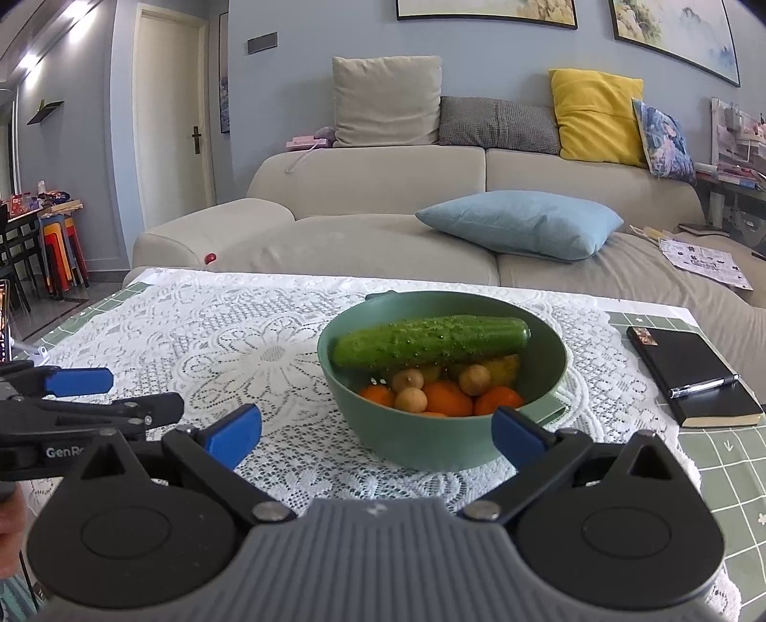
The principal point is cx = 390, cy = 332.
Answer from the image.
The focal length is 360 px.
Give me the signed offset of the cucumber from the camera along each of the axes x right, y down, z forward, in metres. 0.041, 0.015, 0.271
